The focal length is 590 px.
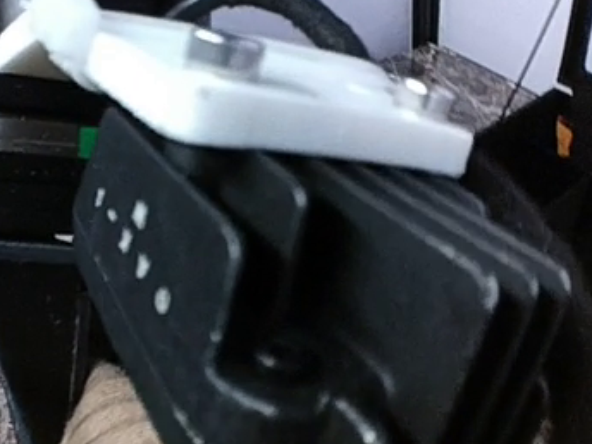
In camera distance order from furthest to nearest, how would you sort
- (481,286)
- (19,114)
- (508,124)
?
1. (508,124)
2. (19,114)
3. (481,286)

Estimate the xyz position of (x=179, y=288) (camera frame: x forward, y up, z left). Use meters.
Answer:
(0.046, -0.005, 0.009)

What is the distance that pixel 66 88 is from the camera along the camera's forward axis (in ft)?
0.312

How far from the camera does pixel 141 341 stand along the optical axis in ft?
0.162

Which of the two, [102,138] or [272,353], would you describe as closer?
[272,353]

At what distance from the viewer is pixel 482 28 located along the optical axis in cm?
74.8

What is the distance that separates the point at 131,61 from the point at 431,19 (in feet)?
2.749

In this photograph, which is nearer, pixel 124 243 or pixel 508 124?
pixel 124 243

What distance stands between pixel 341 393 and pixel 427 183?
0.027 metres

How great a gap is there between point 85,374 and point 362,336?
0.081m

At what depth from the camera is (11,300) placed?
0.095m

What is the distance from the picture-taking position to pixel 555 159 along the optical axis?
490 mm

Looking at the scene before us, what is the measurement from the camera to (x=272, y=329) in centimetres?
4.4

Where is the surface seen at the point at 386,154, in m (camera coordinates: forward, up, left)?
(0.055, 0.006, -0.009)

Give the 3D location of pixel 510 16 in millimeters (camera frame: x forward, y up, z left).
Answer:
(695, 260, -279)

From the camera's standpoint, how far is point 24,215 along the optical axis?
0.092m

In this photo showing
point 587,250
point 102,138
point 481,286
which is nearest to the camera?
point 481,286

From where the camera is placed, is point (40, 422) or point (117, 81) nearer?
point (117, 81)

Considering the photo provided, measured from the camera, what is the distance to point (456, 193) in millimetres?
61

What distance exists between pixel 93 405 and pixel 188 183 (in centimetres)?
7.1

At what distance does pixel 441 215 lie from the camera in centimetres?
4.7
